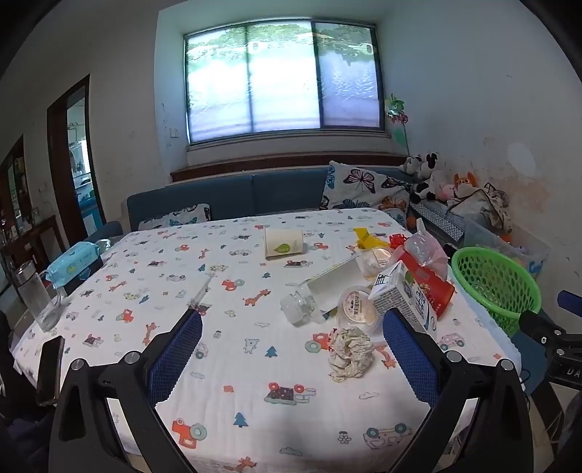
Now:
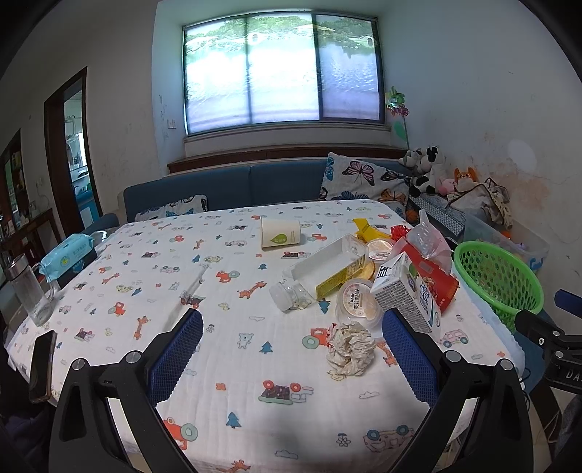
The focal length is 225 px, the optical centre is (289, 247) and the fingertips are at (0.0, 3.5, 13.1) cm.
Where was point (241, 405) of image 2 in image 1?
[248, 405]
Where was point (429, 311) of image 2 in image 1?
[424, 316]
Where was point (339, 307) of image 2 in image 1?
[340, 313]
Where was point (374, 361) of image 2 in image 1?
[372, 363]
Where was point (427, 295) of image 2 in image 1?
[423, 301]
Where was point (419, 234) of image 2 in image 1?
[416, 242]
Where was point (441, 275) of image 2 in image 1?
[437, 281]
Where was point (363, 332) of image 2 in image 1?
[362, 336]
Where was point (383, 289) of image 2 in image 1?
[380, 296]
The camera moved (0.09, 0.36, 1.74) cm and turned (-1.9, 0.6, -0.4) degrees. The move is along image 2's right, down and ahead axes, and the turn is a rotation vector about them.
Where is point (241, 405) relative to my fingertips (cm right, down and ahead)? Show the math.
Same point in image 1: (248, 405)
Lens distortion: too large to triangulate
Depth ≈ 19.0 cm
Right of the camera ≈ -5.1 cm
Down from the camera ≈ 16.6 cm
From the fingertips = (right, down, depth) − fingertips = (-5.1, 16.6, 19.0) − (0.0, 3.5, 13.1) = (-5.1, 13.1, 5.9) cm
Between the fingers? no
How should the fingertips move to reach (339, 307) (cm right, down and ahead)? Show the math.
Same point in image 1: (340, 313)
Lens distortion: small
With the camera's turn undone = (340, 313) rotated by (1.9, -0.6, 0.4) degrees = (337, 305)
Parallax in x = 337 − 339 = -2 px, too small to triangulate
Depth ≈ 29.7 cm
Right of the camera ≈ 6.8 cm
Down from the camera ≈ 8.2 cm
From the fingertips = (right, down, depth) − fingertips = (6.8, 8.2, 29.7) − (0.0, 3.5, 13.1) = (6.8, 4.7, 16.6) cm
Between the fingers? no
